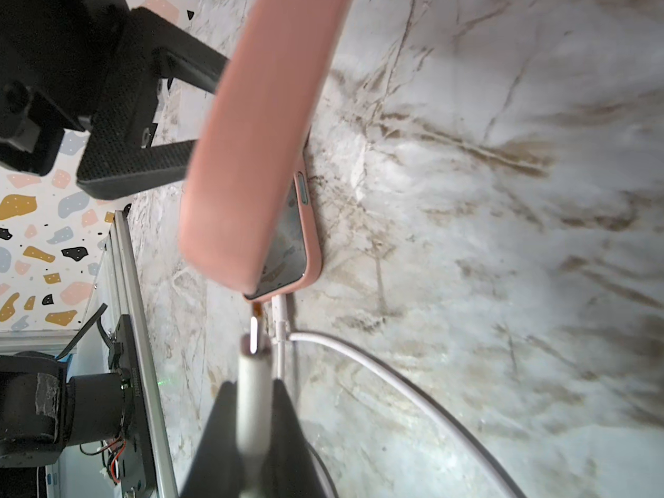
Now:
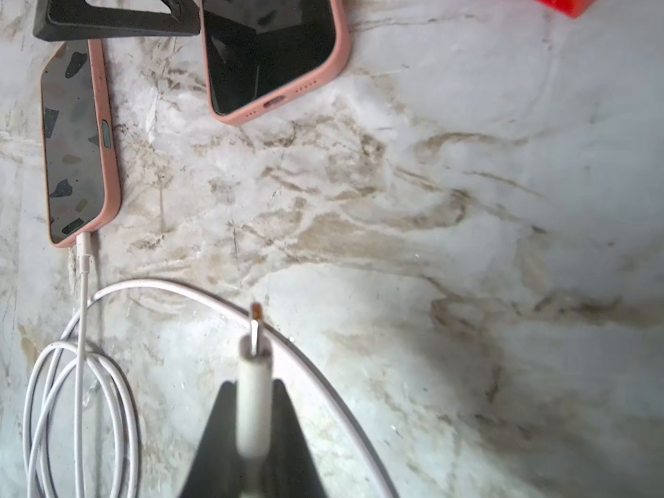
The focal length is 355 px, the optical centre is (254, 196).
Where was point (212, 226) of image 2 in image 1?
[466, 325]
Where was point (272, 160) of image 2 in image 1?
[585, 249]
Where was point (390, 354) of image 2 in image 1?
out of view
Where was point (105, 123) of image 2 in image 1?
[300, 175]
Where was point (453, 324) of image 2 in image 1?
out of view
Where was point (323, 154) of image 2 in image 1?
out of view
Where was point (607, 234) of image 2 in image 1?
out of view
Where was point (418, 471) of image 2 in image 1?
out of view
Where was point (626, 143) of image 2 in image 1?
out of view
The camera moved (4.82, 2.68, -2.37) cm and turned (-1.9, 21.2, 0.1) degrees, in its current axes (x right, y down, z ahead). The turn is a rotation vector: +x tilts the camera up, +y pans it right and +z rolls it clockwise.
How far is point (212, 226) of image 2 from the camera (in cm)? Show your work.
Same point in image 1: (466, 325)
Lens distortion: small, but non-square pixels can throw off triangulation
Estimated depth ≈ 18.1 cm
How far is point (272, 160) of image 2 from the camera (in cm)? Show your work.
Same point in image 1: (585, 249)
Lens distortion: small
With the camera's turn undone = (585, 249) rotated by (1.9, -21.2, -0.1) degrees = (395, 227)
Disparity in x = 395 - 272 = 123 px
Pixels from centre = 395 - 254 = 141 px
Depth = (focal length * move right - pixels from centre * move ahead) / disparity = (355 * 4.82 - 141 * (-2.37)) / 123 = (1711.1 - (-334.17)) / 123 = 2045.27 / 123 = 16.6 cm
